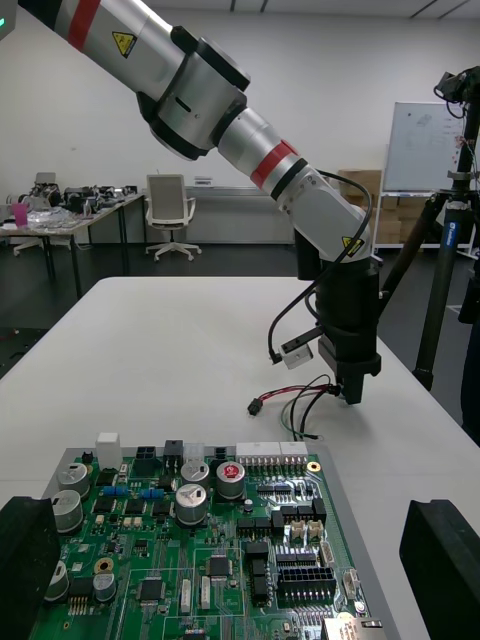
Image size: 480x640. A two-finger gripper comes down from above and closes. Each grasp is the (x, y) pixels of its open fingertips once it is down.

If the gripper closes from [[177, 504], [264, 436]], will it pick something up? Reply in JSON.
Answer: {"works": false, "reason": "finger_hits_object"}

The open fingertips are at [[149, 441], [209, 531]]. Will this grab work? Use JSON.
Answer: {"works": true}

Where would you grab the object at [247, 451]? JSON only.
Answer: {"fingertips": [[186, 435], [253, 501]]}

